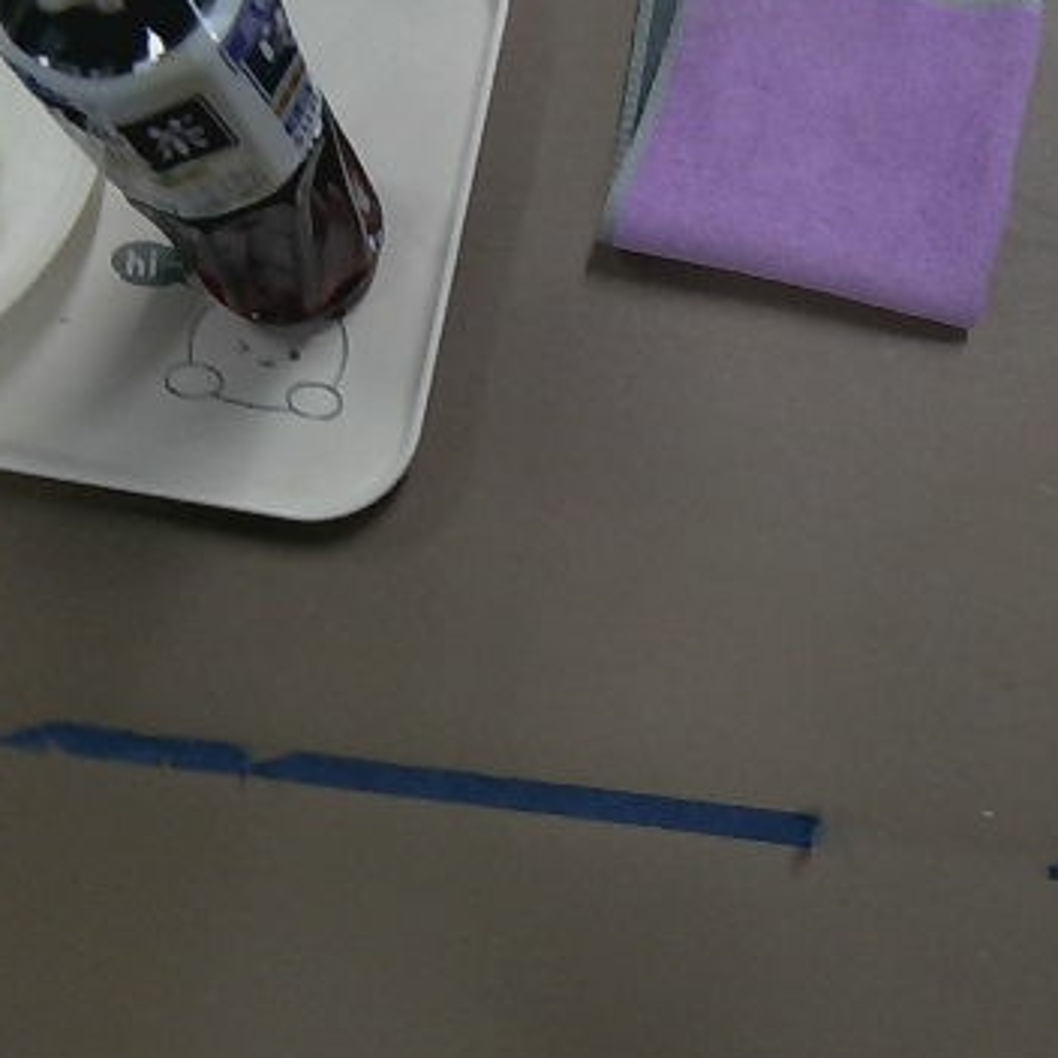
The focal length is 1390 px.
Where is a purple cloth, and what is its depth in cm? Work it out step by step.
Position in the image: (825, 118)
Opposite edges: (631, 90), (1011, 164)
Span in the image = sqrt((1011 - 631)^2 + (164 - 90)^2) = 387 px
Physical span ≈ 13.0 cm
Depth = focal length * physical span / span in the image = 1390 * 13.0 / 387 = 46.7 cm
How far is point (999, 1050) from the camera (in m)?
0.414
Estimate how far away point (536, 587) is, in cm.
44.7
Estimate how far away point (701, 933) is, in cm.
42.3
